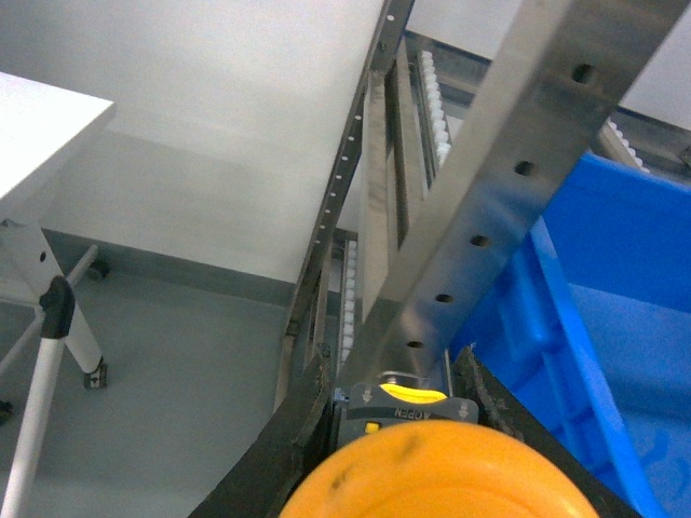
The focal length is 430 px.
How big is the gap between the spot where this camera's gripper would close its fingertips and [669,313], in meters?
0.596

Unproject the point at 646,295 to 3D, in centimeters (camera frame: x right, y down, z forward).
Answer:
(36.3, 2.9, 53.7)

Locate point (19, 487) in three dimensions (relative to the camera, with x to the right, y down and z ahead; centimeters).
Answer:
(-54.2, 35.0, 70.8)

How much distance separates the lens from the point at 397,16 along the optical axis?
74.2cm

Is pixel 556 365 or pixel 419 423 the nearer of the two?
pixel 419 423

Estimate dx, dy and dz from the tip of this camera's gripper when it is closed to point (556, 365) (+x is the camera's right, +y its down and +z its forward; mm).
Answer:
(101, 28, 133)

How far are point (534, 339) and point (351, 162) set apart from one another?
70.3 centimetres

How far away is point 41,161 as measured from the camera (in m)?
0.512

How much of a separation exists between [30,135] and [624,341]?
2.489ft

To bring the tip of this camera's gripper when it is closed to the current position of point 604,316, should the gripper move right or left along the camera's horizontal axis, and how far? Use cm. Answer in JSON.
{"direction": "right", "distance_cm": 28.2}

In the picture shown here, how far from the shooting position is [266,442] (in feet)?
0.229

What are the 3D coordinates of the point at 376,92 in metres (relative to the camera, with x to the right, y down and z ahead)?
(0.039, -0.311, 0.748)

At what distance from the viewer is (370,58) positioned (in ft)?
2.547

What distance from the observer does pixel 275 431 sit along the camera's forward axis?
72mm

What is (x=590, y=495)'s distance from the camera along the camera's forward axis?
6.3 cm

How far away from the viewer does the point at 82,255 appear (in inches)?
50.65

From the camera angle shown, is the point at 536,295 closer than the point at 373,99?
Yes

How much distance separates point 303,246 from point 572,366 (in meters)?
1.074

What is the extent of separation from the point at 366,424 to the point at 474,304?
0.708ft

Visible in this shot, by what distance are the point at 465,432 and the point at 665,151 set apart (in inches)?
52.02

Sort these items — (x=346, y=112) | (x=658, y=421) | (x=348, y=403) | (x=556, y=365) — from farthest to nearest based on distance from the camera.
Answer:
(x=346, y=112)
(x=658, y=421)
(x=556, y=365)
(x=348, y=403)

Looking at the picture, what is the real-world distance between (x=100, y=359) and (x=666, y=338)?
3.752ft

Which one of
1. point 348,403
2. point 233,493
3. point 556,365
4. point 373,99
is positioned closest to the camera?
point 233,493

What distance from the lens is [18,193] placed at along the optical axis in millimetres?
479

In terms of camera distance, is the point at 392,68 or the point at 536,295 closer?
the point at 536,295

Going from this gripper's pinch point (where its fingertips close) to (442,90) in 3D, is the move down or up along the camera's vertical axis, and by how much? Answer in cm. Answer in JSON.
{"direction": "up", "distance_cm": 40.4}

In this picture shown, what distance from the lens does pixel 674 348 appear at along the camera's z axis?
1.683 ft
